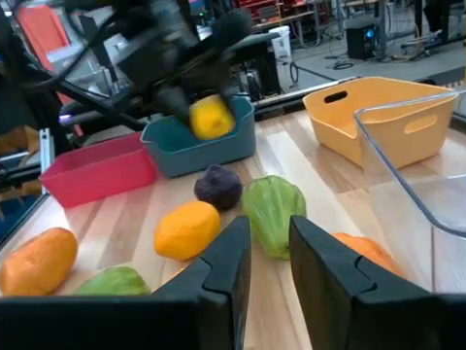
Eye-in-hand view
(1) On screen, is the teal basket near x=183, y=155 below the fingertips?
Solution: No.
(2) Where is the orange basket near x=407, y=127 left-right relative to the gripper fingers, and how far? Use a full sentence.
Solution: The off-center distance of the orange basket near x=407, y=127 from the gripper centerline is 7.6in right.
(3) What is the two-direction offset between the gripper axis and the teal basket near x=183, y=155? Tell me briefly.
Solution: It's 4.3in left and 3.8in down.
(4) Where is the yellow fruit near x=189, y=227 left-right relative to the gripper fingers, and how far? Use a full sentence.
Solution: The off-center distance of the yellow fruit near x=189, y=227 from the gripper centerline is 2.5in left.
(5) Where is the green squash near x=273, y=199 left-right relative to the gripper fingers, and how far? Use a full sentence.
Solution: The off-center distance of the green squash near x=273, y=199 from the gripper centerline is 0.9in right.
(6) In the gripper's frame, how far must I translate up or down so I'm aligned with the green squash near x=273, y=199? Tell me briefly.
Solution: It's 3.2in down in the gripper's frame.
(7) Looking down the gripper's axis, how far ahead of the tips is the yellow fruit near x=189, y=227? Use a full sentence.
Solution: Looking down the gripper's axis, the fingertips are behind the yellow fruit near x=189, y=227 by 8.0in.
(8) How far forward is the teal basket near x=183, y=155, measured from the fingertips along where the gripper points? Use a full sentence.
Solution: The approach-axis offset between the TCP and the teal basket near x=183, y=155 is 16.6in.
